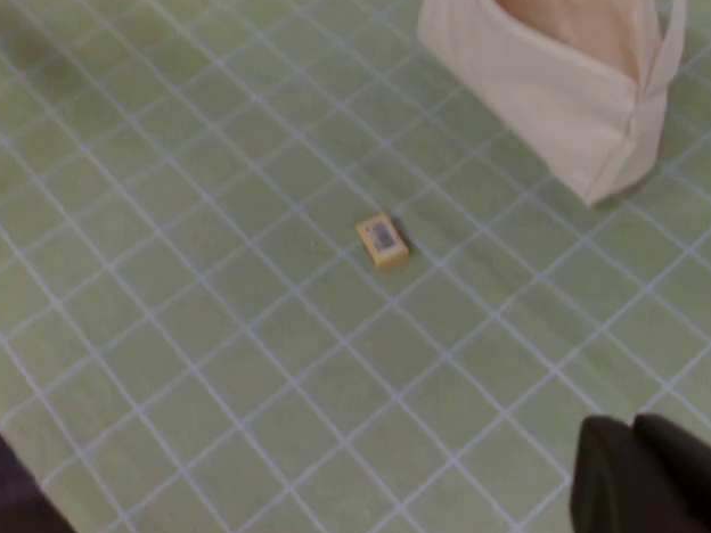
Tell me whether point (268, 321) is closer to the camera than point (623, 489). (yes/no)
no

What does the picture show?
A small tan block with a dark patch on top lies on a green surface with a pale grid, near a cream fabric container.

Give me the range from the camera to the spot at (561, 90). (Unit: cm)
40.2 cm

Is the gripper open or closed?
It looks open

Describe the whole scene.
A green surface marked with a pale diagonal grid fills most of the view, with a small tan block near the middle. A cream fabric container with an open top stands at the upper right. Dark shapes, probably parts of the gripper, show at the lower left and lower right corners.

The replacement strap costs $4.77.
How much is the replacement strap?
$4.77

